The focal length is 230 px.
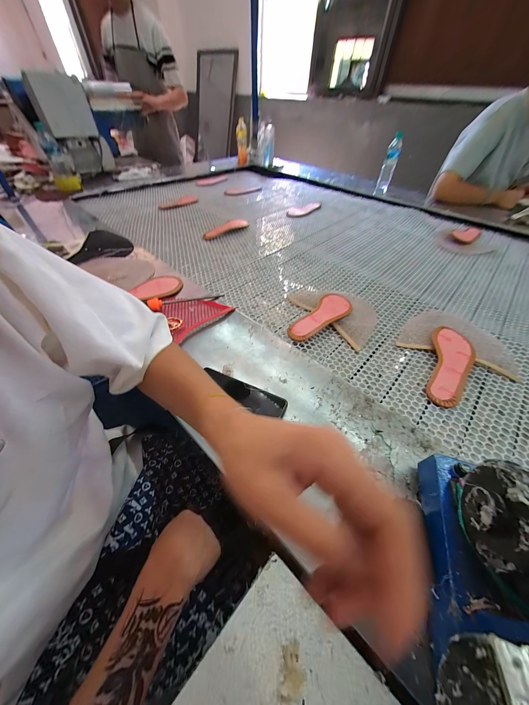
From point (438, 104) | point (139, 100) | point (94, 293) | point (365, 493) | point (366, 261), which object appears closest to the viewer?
point (365, 493)

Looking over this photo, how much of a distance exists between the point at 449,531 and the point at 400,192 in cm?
166.5

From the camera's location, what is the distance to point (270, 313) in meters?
0.576

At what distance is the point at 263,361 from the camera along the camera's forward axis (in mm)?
449

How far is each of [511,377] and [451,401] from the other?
17.3 cm

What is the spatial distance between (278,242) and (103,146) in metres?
1.059

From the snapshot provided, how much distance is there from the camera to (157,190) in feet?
3.768

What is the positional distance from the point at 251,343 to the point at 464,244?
94.1cm

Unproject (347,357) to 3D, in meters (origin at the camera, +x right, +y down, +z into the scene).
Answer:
(0.174, 0.011, 0.492)

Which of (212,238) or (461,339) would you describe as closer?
(461,339)

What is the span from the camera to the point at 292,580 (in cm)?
25.3

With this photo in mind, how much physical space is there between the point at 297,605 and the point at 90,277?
40.7cm

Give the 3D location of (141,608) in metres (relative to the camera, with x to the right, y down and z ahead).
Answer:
(-0.117, 0.242, 0.220)

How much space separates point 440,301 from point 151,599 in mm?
817

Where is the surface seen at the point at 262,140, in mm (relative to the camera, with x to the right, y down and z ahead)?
(-13, -1419, 1559)

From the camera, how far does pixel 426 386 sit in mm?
449

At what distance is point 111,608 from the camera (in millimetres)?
296

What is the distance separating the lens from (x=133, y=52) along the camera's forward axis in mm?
1232

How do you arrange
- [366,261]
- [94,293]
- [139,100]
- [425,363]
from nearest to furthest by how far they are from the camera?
[94,293] < [425,363] < [366,261] < [139,100]

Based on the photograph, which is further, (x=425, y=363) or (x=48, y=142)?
(x=48, y=142)

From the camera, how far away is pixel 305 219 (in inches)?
41.01

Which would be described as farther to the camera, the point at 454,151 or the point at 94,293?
the point at 454,151

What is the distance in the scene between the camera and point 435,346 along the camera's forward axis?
511 millimetres
